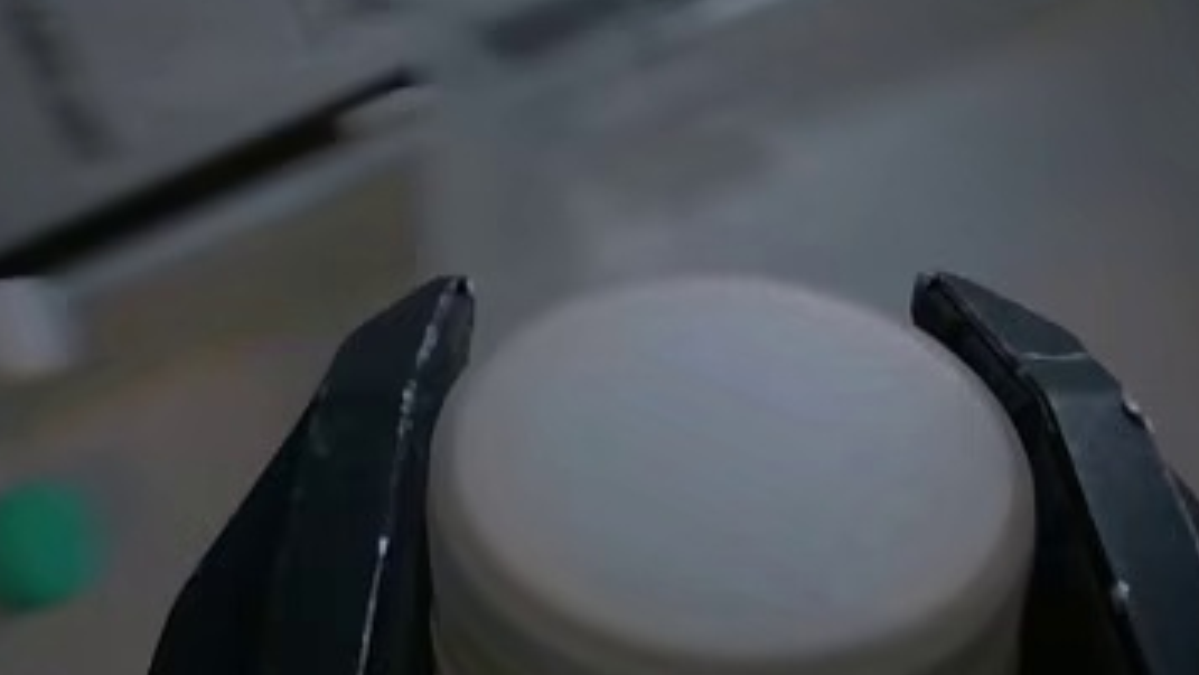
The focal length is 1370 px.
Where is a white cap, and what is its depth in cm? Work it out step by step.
Position in the image: (733, 518)
Endpoints: (435, 549), (1017, 625)
Span in pixels = √((1017 - 435)² + (625 - 549)²) = 587 px
Physical span ≈ 3.2 cm
Depth = focal length × physical span / span in pixels = 1370 × 3.2 / 587 = 7.5 cm
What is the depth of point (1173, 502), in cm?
7.1
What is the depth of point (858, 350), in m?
0.082
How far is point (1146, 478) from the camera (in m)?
0.075
